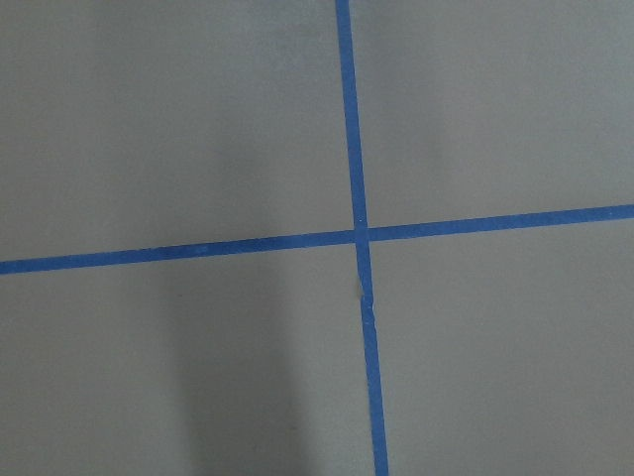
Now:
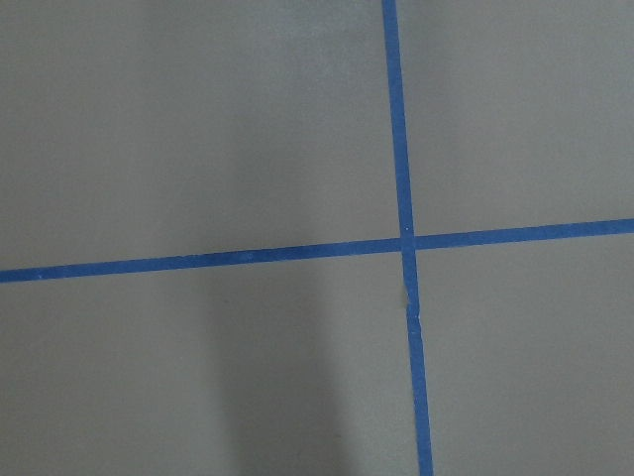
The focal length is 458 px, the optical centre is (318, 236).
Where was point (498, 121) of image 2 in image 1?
[448, 115]
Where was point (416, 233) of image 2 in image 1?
[369, 225]
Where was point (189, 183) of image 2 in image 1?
[142, 176]
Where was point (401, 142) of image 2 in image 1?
[354, 135]
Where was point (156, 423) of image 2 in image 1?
[109, 421]
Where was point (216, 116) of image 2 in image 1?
[170, 108]
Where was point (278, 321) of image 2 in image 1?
[234, 314]
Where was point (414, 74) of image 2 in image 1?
[366, 69]
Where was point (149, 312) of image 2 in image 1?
[101, 307]
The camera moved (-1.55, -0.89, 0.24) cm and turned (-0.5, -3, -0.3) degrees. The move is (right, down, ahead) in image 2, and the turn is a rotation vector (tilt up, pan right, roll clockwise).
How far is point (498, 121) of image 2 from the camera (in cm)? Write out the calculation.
In image 1: (448, 115)
Lens distortion: small
Corrected for the turn = (448, 115) rotated by (0.5, 3, 0.3) degrees = (475, 109)
Disparity in x = 475 - 498 = -23 px
Pixels from centre = 475 - 318 = 157 px
Depth = (focal length * move right - pixels from centre * move ahead) / disparity = (458 * (-1.55) - 157 * 0.24) / (-23) = (-709.9 - 37.68) / (-23) = -747.58 / (-23) = 32.5 cm
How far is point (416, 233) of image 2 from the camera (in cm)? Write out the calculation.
In image 1: (369, 225)
Lens distortion: small
Corrected for the turn = (369, 225) rotated by (0.5, 3, 0.3) degrees = (394, 221)
Disparity in x = 394 - 416 = -22 px
Pixels from centre = 394 - 318 = 76 px
Depth = (focal length * move right - pixels from centre * move ahead) / disparity = (458 * (-1.55) - 76 * 0.24) / (-22) = (-709.9 - 18.24) / (-22) = -728.14 / (-22) = 33.1 cm
